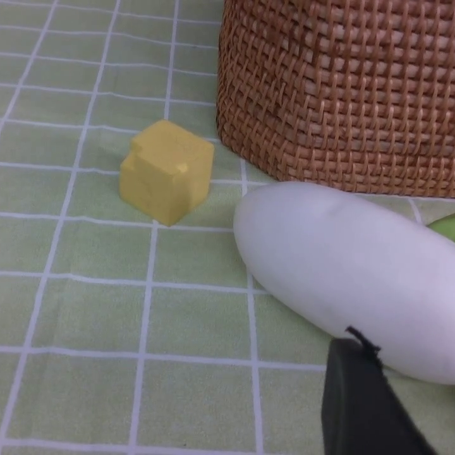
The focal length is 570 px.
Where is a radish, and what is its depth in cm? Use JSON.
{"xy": [354, 264], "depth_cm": 21.5}
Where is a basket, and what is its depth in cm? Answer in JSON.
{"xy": [416, 98], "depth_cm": 27.5}
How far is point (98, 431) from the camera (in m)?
0.210
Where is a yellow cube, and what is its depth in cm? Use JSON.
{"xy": [165, 168], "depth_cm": 26.5}
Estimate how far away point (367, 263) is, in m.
0.213
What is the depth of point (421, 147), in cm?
29.4
